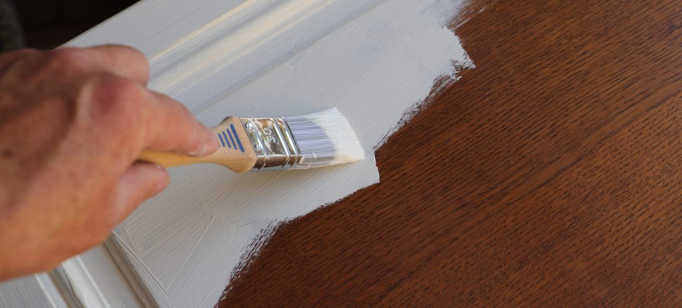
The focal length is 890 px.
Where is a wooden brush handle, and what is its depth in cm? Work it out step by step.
Position in the image: (224, 156)
Opposite edges: (138, 159), (251, 145)
Span in pixels = sqrt((251 - 138)^2 + (159 - 145)^2) = 114 px
Actual span: about 7.7 cm
Depth = focal length * actual span / span in pixels = 890 * 7.7 / 114 = 60.1 cm
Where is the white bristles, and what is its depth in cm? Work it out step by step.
Position in the image: (324, 139)
Opposite edges: (286, 122), (364, 154)
Span in pixels = sqrt((364 - 286)^2 + (154 - 122)^2) = 84 px
Actual span: about 6.3 cm
Depth = focal length * actual span / span in pixels = 890 * 6.3 / 84 = 66.8 cm
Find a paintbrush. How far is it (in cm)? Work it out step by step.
Position in the image: (276, 143)
Opposite edges: (140, 155), (355, 137)
Span in pixels = sqrt((355 - 140)^2 + (155 - 137)^2) = 216 px
Actual span: about 15.7 cm
Depth = focal length * actual span / span in pixels = 890 * 15.7 / 216 = 64.7 cm
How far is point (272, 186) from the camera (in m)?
0.68
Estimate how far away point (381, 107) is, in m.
0.71
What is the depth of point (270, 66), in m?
0.71
